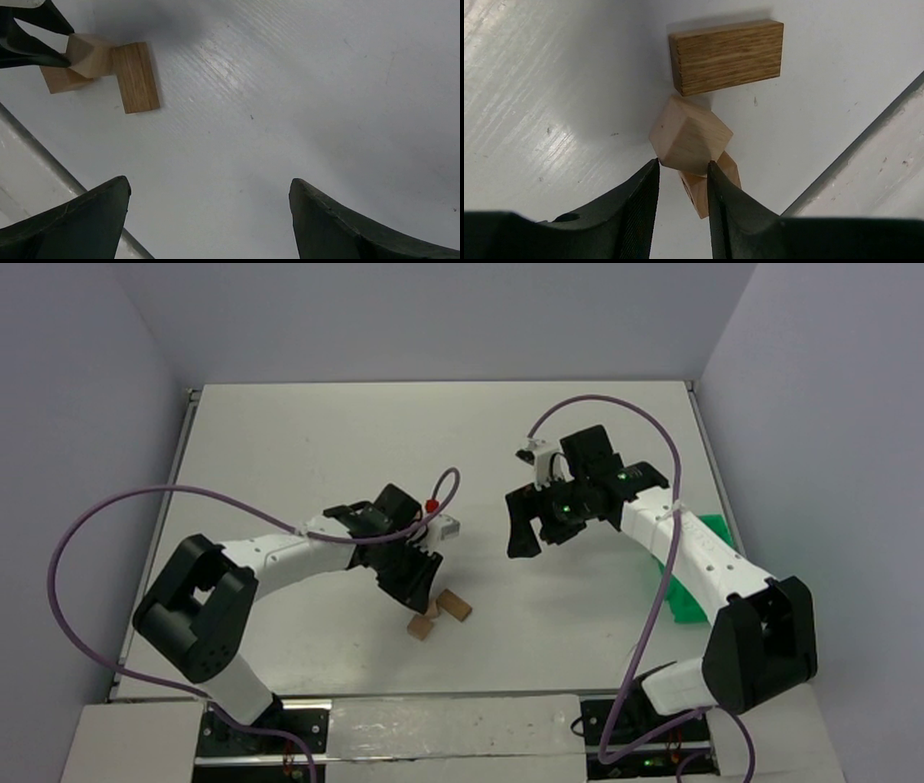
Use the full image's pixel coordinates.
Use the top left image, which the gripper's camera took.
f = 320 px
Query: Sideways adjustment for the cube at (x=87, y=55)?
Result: Left by 110mm
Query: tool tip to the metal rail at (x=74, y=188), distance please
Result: 269mm
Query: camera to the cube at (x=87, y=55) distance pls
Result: 274mm
